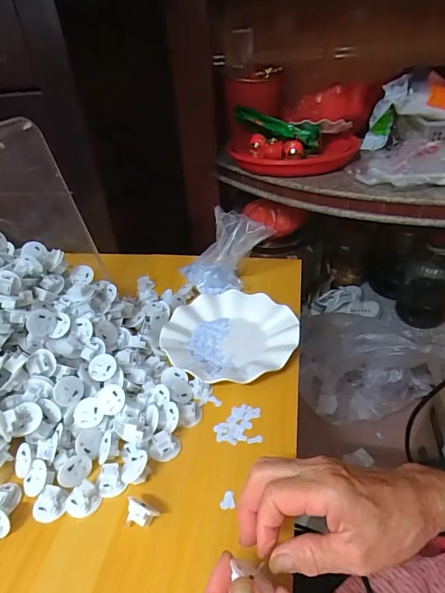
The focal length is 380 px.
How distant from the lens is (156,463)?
0.394 metres

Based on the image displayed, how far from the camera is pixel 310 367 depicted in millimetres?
1118

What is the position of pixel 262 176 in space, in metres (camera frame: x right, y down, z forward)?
(0.104, -0.313, 0.991)

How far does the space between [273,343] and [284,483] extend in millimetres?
260

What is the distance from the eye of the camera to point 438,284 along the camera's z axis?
117.9cm

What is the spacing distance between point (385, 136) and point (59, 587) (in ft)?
3.916

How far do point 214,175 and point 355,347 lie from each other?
0.695 m

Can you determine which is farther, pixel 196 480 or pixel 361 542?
pixel 196 480

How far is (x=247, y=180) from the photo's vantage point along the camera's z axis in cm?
104.4

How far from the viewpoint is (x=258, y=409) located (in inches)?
17.37

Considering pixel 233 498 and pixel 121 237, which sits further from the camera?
pixel 121 237

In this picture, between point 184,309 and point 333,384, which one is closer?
point 184,309

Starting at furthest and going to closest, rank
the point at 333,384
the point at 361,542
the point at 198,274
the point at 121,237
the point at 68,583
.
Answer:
1. the point at 121,237
2. the point at 333,384
3. the point at 198,274
4. the point at 68,583
5. the point at 361,542

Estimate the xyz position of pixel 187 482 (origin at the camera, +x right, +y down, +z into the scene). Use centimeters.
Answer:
(-3.5, 18.6, 38.0)

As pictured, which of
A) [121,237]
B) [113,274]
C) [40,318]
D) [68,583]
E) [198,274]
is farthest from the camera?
[121,237]

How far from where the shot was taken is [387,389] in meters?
1.025

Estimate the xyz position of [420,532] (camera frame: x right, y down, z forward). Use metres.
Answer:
(0.131, 0.156, 0.251)

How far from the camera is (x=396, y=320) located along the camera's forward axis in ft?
4.196

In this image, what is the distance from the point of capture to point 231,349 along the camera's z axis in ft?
1.728

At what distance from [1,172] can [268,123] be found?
69.1 cm

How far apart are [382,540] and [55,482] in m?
0.298

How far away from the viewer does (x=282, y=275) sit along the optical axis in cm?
70.3

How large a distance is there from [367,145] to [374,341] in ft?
1.928
